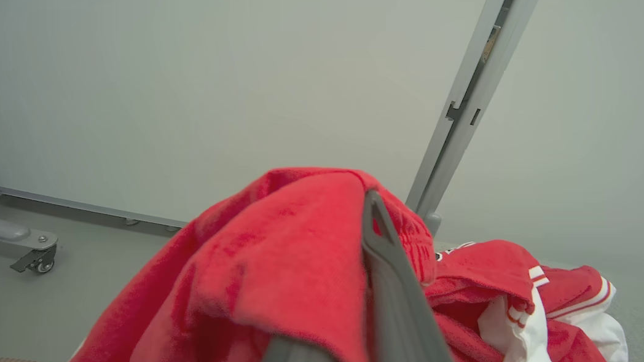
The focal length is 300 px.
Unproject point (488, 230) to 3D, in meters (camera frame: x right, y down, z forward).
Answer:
(0.410, 0.122, 0.707)

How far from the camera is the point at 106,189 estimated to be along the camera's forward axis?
2.314ft

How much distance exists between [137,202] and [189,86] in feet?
1.052

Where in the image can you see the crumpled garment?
[537,303]

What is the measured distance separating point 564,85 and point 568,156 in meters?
0.162

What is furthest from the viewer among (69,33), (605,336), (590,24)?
(69,33)

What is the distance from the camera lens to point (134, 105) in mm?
602

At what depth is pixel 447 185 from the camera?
2.143ft

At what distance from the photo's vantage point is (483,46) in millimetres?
513

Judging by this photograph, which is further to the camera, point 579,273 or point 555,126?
point 555,126

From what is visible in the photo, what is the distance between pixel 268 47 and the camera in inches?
21.07

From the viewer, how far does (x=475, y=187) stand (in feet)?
2.138

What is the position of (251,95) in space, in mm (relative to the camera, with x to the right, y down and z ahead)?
(-134, -163, 581)

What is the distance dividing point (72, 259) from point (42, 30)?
18.46 inches

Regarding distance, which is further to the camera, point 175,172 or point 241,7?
point 175,172

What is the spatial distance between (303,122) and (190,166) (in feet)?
0.872

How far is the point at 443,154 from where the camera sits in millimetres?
624

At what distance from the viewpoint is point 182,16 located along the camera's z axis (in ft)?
1.696
